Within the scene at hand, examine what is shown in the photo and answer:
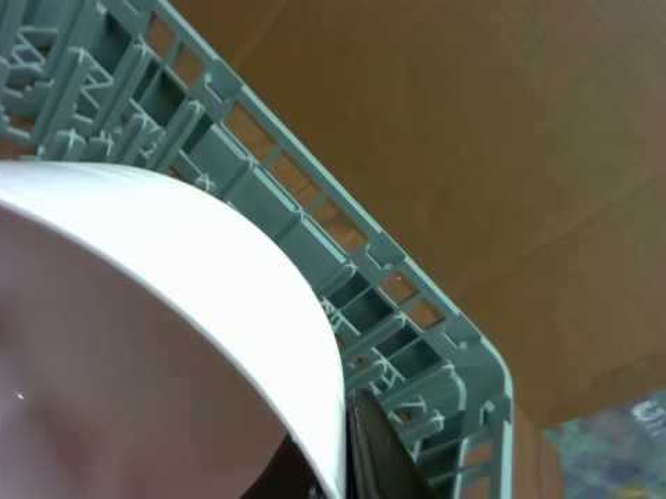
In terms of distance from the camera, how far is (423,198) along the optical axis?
49.9cm

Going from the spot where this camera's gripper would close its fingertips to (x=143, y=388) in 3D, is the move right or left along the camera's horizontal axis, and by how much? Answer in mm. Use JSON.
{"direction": "left", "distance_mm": 50}

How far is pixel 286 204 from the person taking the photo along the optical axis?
37.4cm

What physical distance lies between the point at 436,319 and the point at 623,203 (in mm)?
229

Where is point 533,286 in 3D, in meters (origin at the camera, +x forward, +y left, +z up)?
(0.498, -0.225, -0.041)

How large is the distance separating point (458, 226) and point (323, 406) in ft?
1.48

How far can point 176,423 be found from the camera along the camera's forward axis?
4.56 inches

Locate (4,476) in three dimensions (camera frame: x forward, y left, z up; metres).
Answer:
(0.106, 0.077, -0.053)

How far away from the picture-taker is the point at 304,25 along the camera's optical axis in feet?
1.55

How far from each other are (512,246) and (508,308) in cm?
7.9

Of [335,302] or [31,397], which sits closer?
[31,397]

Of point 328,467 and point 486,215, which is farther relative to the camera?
point 486,215

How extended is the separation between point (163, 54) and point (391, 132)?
0.776 feet

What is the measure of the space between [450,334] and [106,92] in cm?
33.7

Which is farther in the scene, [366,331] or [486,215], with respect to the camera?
[486,215]

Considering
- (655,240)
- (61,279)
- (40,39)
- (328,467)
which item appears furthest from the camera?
(655,240)

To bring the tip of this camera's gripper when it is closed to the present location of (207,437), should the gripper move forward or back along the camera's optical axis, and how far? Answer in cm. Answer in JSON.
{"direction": "forward", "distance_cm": 1.9}

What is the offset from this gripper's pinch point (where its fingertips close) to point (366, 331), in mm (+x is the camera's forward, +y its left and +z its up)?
(292, -28, -36)

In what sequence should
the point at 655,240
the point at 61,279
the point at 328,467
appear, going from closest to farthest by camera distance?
the point at 328,467
the point at 61,279
the point at 655,240

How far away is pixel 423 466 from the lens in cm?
35.4

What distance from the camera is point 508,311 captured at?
520 mm

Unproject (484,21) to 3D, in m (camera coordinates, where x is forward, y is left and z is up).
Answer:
(0.413, -0.142, 0.213)

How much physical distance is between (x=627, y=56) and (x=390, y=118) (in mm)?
219

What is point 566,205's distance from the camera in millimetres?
451

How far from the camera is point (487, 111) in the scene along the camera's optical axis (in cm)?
44.1

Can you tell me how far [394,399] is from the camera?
37.6 centimetres

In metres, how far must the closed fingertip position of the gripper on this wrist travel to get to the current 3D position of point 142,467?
0.06
